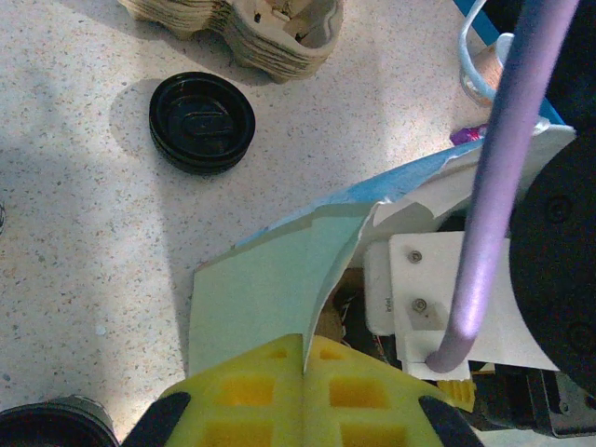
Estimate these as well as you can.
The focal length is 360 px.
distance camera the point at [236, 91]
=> Approximately 13.1 in.
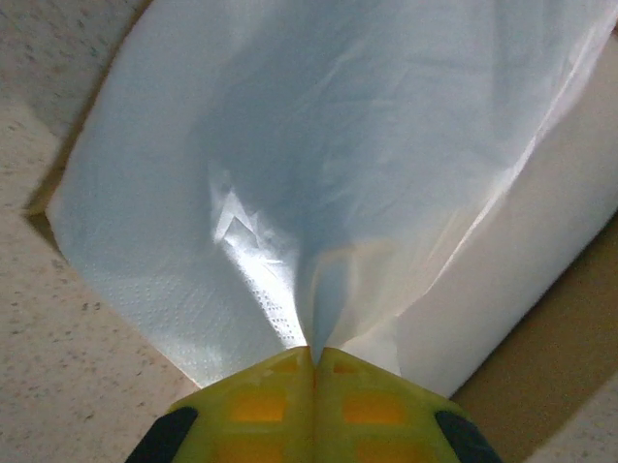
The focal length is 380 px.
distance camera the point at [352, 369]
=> Approximately 3.1 in.
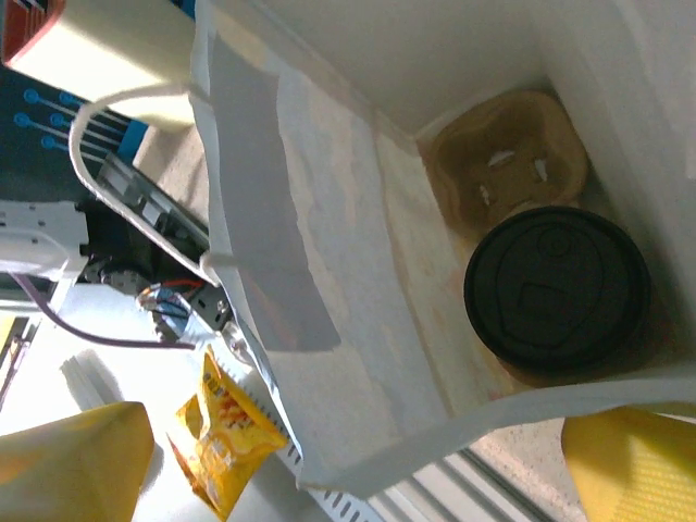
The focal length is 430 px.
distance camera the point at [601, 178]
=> Approximately 11.1 in.
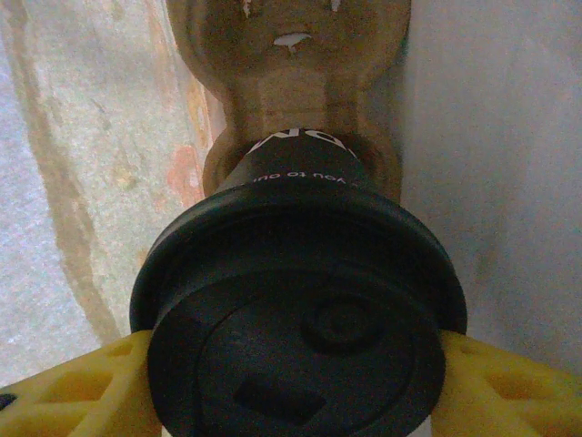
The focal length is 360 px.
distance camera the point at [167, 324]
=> Approximately 2.9 in.
